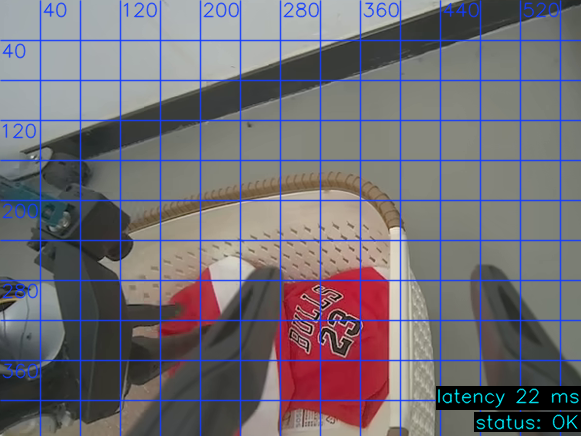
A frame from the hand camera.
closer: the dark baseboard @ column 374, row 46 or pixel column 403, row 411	pixel column 403, row 411
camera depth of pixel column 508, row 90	477 millimetres
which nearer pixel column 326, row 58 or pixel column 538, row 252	pixel column 538, row 252
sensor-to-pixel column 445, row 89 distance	524 millimetres
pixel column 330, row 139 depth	577 millimetres
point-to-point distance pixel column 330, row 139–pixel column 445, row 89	143 millimetres
